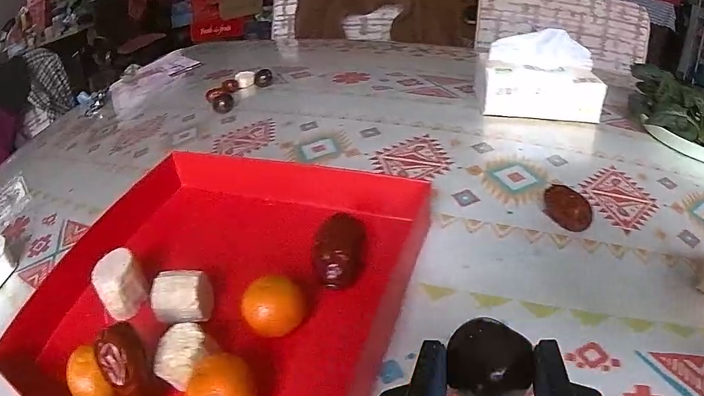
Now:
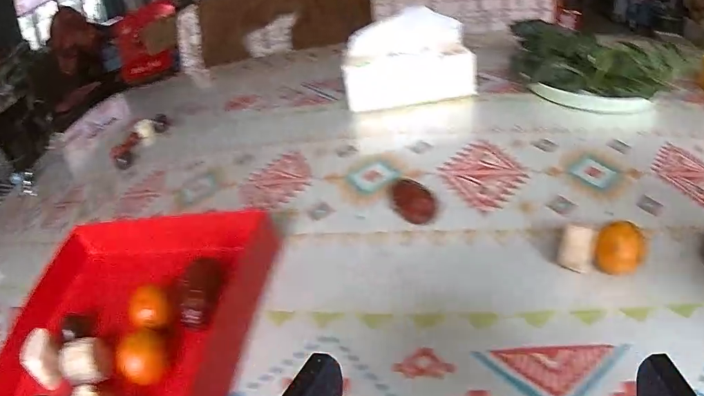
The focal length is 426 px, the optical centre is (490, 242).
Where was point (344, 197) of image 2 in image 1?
[489, 190]
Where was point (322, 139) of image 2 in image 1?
[454, 131]
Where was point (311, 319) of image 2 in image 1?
[472, 299]
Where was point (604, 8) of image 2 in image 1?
[671, 64]
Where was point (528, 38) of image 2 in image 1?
[645, 81]
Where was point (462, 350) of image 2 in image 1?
[625, 348]
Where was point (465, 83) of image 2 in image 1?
[593, 111]
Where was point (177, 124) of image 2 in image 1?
[282, 83]
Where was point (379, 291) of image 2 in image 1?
[541, 284]
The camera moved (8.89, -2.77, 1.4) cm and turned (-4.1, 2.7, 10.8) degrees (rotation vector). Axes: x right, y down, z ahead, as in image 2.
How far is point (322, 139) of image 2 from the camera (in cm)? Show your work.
Match in image 1: (454, 131)
Lens distortion: too large to triangulate
Estimated depth ≈ 39.0 cm
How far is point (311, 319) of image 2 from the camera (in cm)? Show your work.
Match in image 1: (472, 299)
Lens distortion: too large to triangulate
Estimated depth ≈ 23.3 cm
